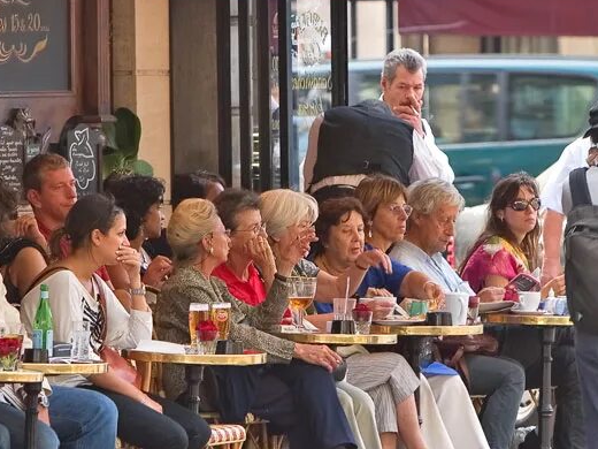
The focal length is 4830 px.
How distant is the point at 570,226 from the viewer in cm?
1876

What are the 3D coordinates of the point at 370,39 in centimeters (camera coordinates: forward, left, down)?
(6271, -93, -240)

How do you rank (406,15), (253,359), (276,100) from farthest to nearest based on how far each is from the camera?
(406,15) → (276,100) → (253,359)

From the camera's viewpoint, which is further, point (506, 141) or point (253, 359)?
point (506, 141)

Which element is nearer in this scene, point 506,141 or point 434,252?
point 434,252

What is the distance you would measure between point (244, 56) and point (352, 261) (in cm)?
659

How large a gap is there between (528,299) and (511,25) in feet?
70.3

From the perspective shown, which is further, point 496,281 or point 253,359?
point 496,281

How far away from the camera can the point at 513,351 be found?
21.7m

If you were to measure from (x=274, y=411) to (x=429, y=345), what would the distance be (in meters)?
1.86

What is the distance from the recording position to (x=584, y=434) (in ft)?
69.5

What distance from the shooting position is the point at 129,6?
87.0ft

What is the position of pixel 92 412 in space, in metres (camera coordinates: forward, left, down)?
(17.48, 0.75, 0.68)

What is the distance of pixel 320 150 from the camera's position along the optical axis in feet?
75.9

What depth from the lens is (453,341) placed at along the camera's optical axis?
69.5ft

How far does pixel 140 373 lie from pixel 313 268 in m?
2.24

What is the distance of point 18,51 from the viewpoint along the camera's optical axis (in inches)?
997

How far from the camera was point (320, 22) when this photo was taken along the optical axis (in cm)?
2797

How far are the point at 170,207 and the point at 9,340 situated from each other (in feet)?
33.7

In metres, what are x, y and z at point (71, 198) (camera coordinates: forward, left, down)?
(20.06, 0.94, -0.11)

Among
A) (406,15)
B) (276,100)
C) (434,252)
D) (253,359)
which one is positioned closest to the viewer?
(253,359)

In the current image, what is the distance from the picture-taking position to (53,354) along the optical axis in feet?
56.4

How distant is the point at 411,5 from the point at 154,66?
17.4m
